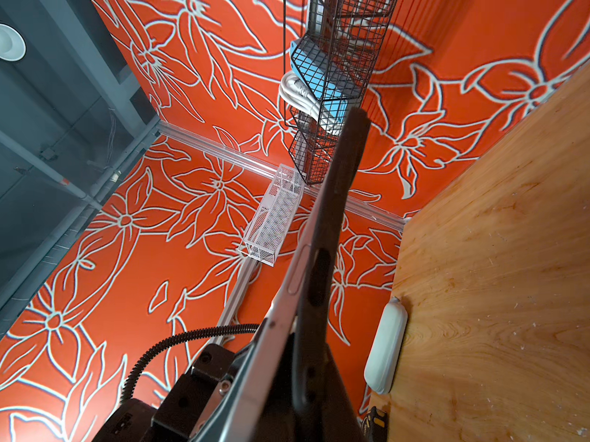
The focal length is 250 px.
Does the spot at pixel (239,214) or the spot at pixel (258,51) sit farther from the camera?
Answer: the spot at pixel (239,214)
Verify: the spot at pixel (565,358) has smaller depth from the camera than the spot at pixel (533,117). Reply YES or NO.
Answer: YES
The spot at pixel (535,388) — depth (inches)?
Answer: approx. 9.5 inches
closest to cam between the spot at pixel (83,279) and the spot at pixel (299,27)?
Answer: the spot at pixel (299,27)
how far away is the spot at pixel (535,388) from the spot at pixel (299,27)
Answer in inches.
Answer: approx. 23.1 inches
